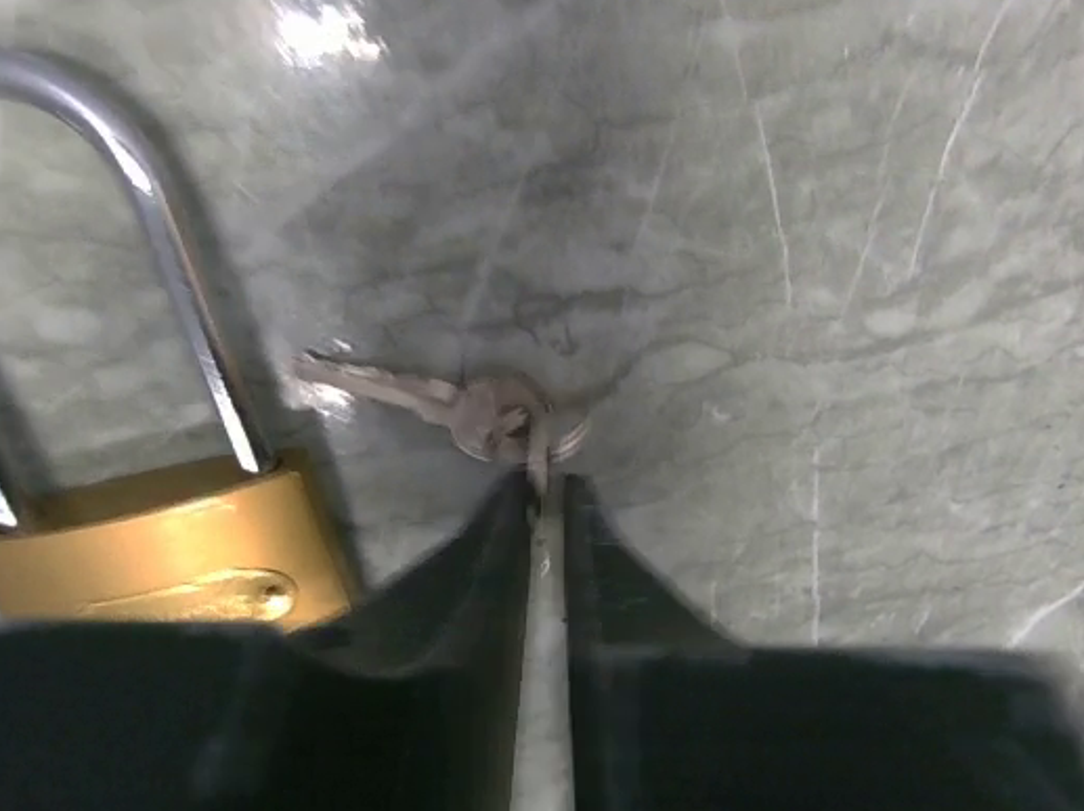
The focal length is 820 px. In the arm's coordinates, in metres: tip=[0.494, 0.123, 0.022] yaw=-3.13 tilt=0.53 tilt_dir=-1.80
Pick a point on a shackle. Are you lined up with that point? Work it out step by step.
Shackle: at (13, 74)
Going straight down, the gripper lands at: (546, 473)
Error right in the picture ~ -0.076 m
Error up in the picture ~ 0.071 m
Picture right, in the arm's axes = (cos(yaw), sin(yaw)) = (cos(-3.13), sin(-3.13)) = (-1.000, -0.012)
Picture up, in the arm's axes = (-sin(yaw), cos(yaw)) = (0.012, -1.000)
Move = error right * picture right + error up * picture up = -0.076 * (-1.000, -0.012) + 0.071 * (0.012, -1.000) = (0.077, -0.070) m
Target = tip + move = (0.494, 0.123) + (0.077, -0.070) = (0.571, 0.053) m
Distance to move = sqrt(0.077**2 + (-0.070)**2) = 0.104 m
Lined up (within 0.02 m)? 0.104 >= 0.02, so no
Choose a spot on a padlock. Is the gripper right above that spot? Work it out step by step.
Padlock: at (219, 539)
Going straight down, the gripper lands at: (546, 473)
Error right in the picture ~ -0.056 m
Error up in the picture ~ -0.001 m
Picture right, in the arm's axes = (cos(yaw), sin(yaw)) = (cos(-3.13), sin(-3.13)) = (-1.000, -0.012)
Picture up, in the arm's axes = (-sin(yaw), cos(yaw)) = (0.012, -1.000)
Move = error right * picture right + error up * picture up = -0.056 * (-1.000, -0.012) + (-0.001) * (0.012, -1.000) = (0.056, 0.002) m
Target = tip + move = (0.494, 0.123) + (0.056, 0.002) = (0.550, 0.125) m
Distance to move = sqrt(0.056**2 + 0.002**2) = 0.056 m
Lined up (within 0.02 m)? 0.056 >= 0.02, so no
